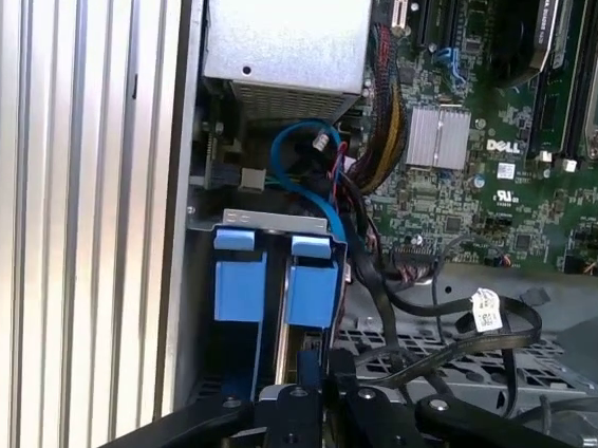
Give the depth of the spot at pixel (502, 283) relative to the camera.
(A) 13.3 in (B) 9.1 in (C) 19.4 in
A
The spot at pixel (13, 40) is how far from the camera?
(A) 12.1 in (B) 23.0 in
A
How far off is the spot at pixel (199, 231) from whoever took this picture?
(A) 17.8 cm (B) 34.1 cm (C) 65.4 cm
A
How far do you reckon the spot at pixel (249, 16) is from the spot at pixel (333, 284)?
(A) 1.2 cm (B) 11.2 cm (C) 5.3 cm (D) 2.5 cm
B
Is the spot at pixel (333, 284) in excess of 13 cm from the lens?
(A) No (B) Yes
B
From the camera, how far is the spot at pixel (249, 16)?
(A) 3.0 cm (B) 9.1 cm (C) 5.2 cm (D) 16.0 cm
D
